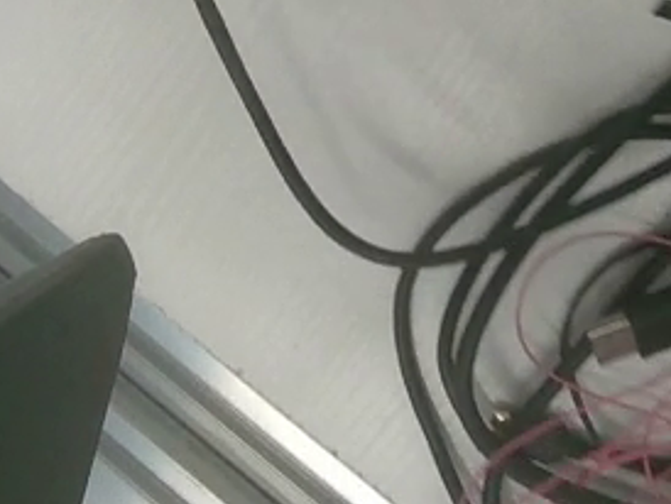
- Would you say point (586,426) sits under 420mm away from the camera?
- yes
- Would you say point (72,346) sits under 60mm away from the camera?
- no
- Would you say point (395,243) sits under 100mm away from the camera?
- no
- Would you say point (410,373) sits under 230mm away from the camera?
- no
